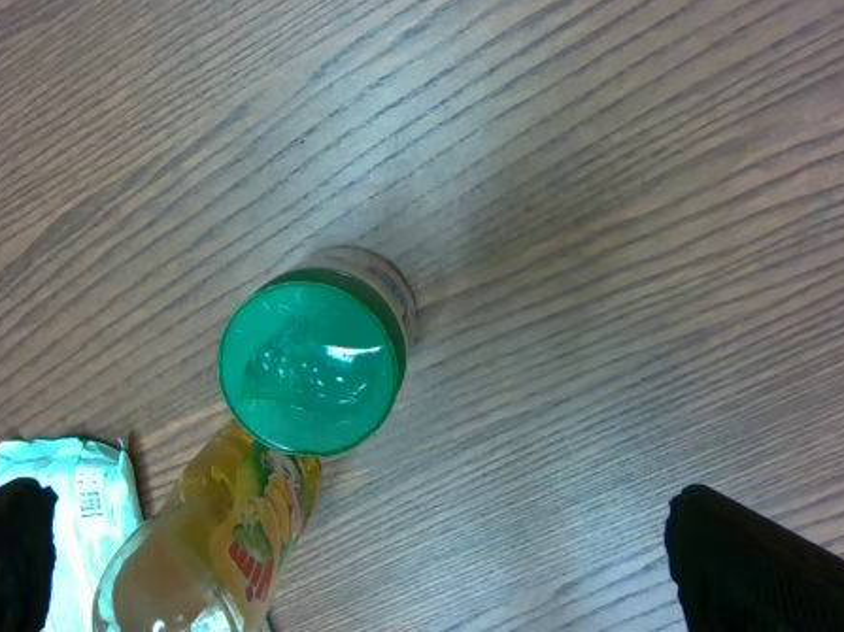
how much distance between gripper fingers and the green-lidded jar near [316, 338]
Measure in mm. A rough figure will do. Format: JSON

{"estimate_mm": 119}

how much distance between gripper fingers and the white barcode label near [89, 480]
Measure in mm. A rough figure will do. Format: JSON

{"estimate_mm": 264}

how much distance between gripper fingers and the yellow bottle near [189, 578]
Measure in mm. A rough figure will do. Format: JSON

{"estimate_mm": 147}

